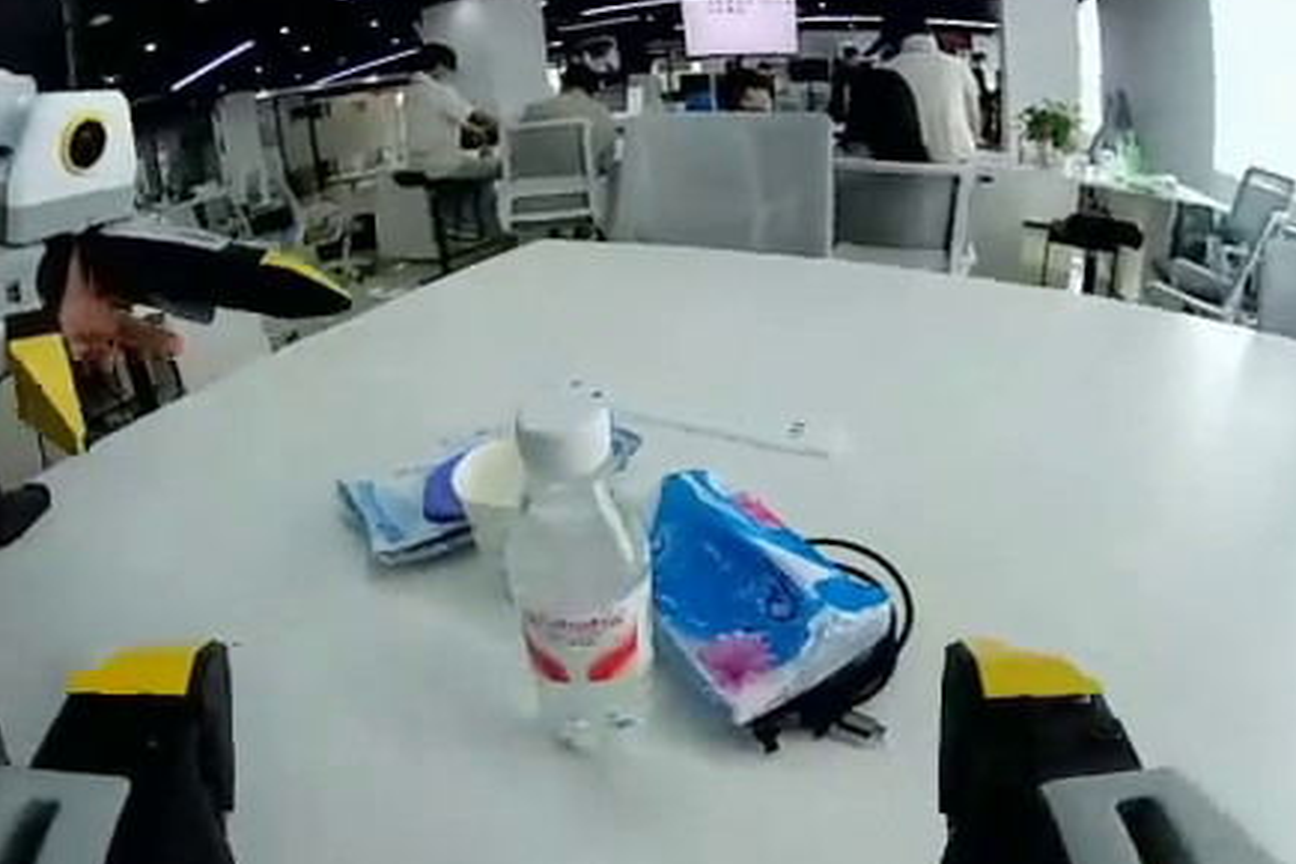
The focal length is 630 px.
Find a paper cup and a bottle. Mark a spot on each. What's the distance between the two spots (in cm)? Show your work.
Paper cup: at (490, 481), depth ≈ 38.6 cm
Bottle: at (573, 552), depth ≈ 21.8 cm
Difference in the image plane ≈ 5.1 cm
Depth difference = 38.6 - 21.8 = 16.8 cm
Straight-line distance = sqrt(difference in the image plane^2 + depth difference^2) = sqrt(5.1^2 + 16.8^2) = 17.6 cm
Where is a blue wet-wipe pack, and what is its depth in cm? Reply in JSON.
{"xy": [761, 615], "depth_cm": 27.9}
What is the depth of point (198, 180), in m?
5.17
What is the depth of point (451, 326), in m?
0.90
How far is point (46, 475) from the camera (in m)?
0.57
